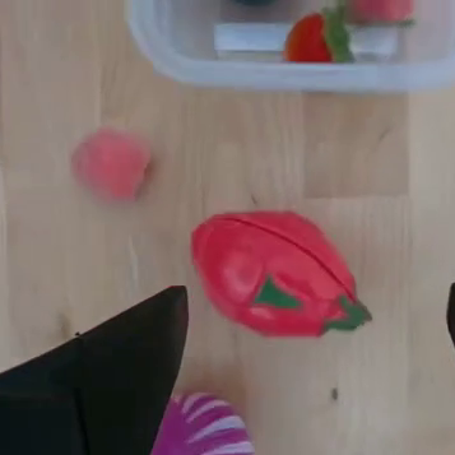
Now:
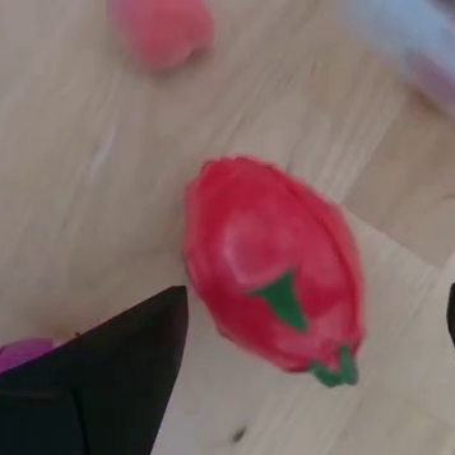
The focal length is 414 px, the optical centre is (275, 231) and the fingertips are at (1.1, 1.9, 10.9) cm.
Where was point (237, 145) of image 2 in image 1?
[210, 203]
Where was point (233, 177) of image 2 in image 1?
[209, 234]
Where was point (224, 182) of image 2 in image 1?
[206, 239]
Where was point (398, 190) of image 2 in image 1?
[339, 159]
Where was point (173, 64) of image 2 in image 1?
[137, 188]
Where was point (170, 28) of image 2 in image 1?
[119, 172]
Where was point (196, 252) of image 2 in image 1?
[216, 294]
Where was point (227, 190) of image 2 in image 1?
[210, 243]
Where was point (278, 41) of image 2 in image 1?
[192, 122]
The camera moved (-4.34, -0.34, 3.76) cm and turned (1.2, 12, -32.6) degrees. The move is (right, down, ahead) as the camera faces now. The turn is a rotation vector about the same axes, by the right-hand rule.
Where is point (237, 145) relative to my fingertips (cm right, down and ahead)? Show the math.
Match in image 1: (210, 203)
Lens distortion: small
Corrected for the turn = (210, 203) rotated by (-1.2, -12, 32.6) degrees = (147, 153)
Shift in x = 147 - 237 = -90 px
Pixels from centre = 147 - 275 = -128 px
Depth = (focal length * move right - pixels from centre * move ahead) / shift = (414 * (-4.34) - (-128) * 3.76) / (-90) = (-1796.76 - (-481.28)) / (-90) = -1315.48 / (-90) = 14.6 cm
Right of the camera = (x - centre x) * depth / focal length = (237 - 275) * 14.6 / 414 = -1.3 cm
Down from the camera = (y - centre y) * depth / focal length = (145 - 231) * 14.6 / 414 = -3.0 cm
Offset = (right, down, depth) - fingertips = (-1.3, -3.0, 14.6) - (1.1, 1.9, 10.9) = (-2.4, -4.9, 3.7) cm
Would closing now pinch that exact spot? no
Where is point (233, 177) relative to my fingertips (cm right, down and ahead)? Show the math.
Match in image 1: (209, 234)
Lens distortion: small
Corrected for the turn = (209, 234) rotated by (-1.2, -12, 32.6) degrees = (128, 180)
Shift in x = 128 - 233 = -105 px
Pixels from centre = 128 - 275 = -147 px
Depth = (focal length * move right - pixels from centre * move ahead) / shift = (414 * (-4.34) - (-147) * 3.76) / (-105) = (-1796.76 - (-552.72)) / (-105) = -1244.04 / (-105) = 11.8 cm
Right of the camera = (x - centre x) * depth / focal length = (233 - 275) * 11.8 / 414 = -1.2 cm
Down from the camera = (y - centre y) * depth / focal length = (177 - 231) * 11.8 / 414 = -1.5 cm
Offset = (right, down, depth) - fingertips = (-1.2, -1.5, 11.8) - (1.1, 1.9, 10.9) = (-2.3, -3.4, 0.9) cm
Would closing now pinch that exact spot? no
